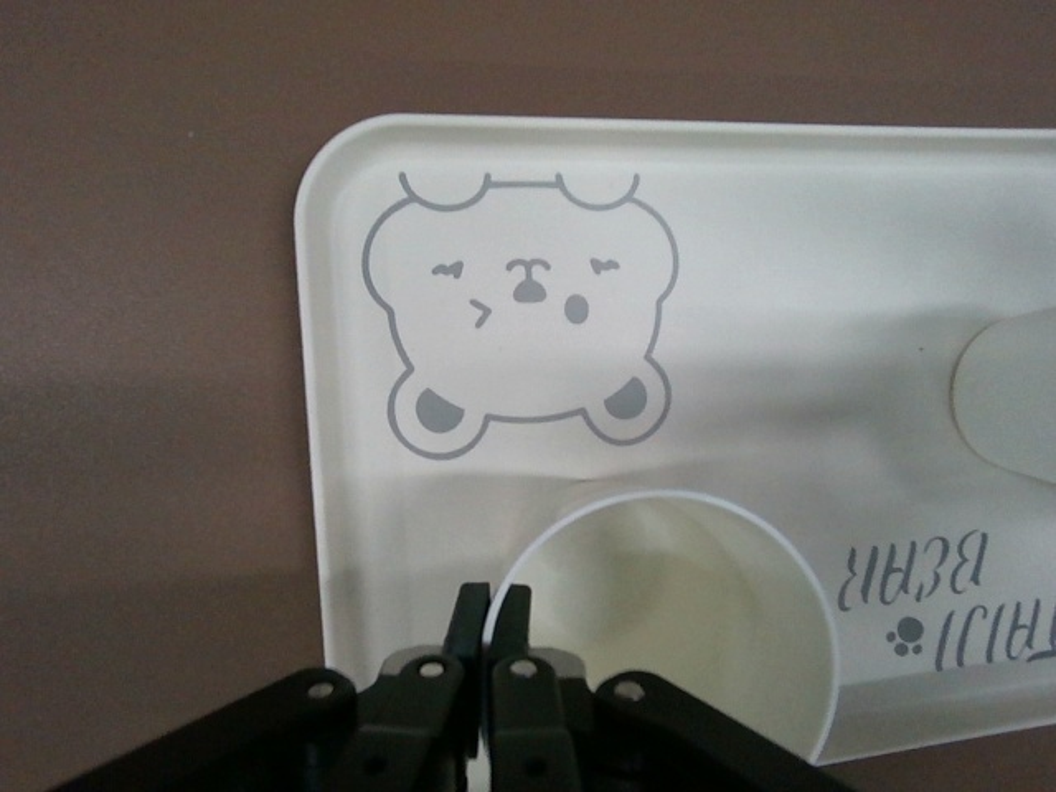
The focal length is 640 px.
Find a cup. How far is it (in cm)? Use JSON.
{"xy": [672, 584], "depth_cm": 21.0}
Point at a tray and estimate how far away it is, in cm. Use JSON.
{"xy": [731, 312], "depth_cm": 22.0}
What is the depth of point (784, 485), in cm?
22.7
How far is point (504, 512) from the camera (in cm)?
20.8
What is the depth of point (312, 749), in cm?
10.6
